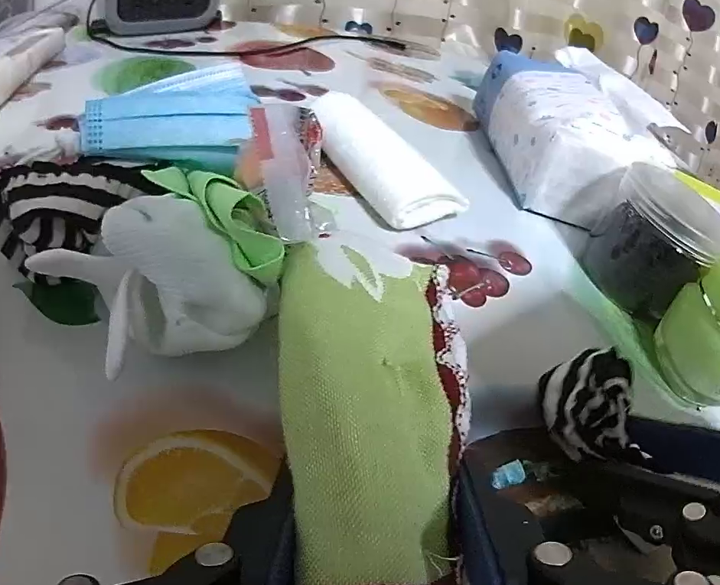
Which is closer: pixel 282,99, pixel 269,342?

Pixel 269,342

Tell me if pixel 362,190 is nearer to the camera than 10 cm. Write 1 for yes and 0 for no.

0

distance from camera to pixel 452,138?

About 30.6 cm

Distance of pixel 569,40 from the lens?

About 62.0 cm

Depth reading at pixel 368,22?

About 55.7 cm

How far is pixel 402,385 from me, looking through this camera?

About 10.6 cm

